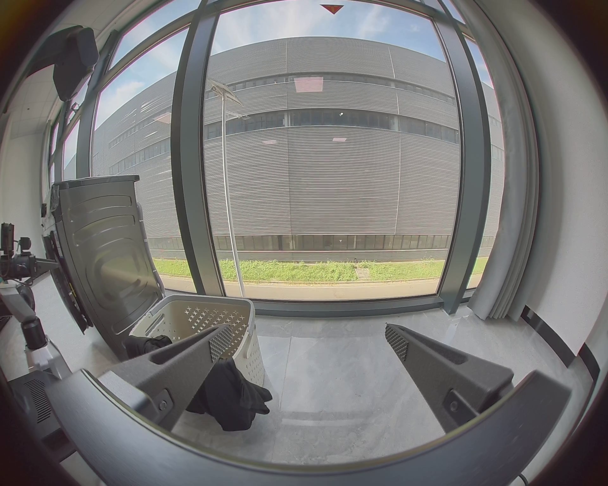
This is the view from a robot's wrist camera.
<question>How far off is the surface at (x=405, y=309) from whoever took this picture, in millimeters? Reply in plain English.</question>
<answer>In this image, the depth of the surface at (x=405, y=309) is roughly 517 millimeters.</answer>
<question>Compute the depth of the surface at (x=328, y=130) in camera coordinates. [millimeters] Reply in plain English.</question>
<answer>From the viewpoint of this photo, the surface at (x=328, y=130) is 463 millimeters away.</answer>
<question>Give the 3D distance separating the surface at (x=328, y=130) and the surface at (x=399, y=244). [millimeters] Reply in plain English.</question>
<answer>Taking depth into account, the surface at (x=328, y=130) and the surface at (x=399, y=244) are 455 millimeters apart.</answer>
<question>What distance separates the surface at (x=273, y=97) from the surface at (x=288, y=222), in millimeters? Reply in plain English.</question>
<answer>The segment joining the surface at (x=273, y=97) and the surface at (x=288, y=222) has a length of 448 millimeters.</answer>
<question>What is the distance between the surface at (x=249, y=239) and the surface at (x=308, y=105), measured point to point, in millimeters? Reply in plain English.</question>
<answer>From the surface at (x=249, y=239) to the surface at (x=308, y=105) it is 500 millimeters.</answer>
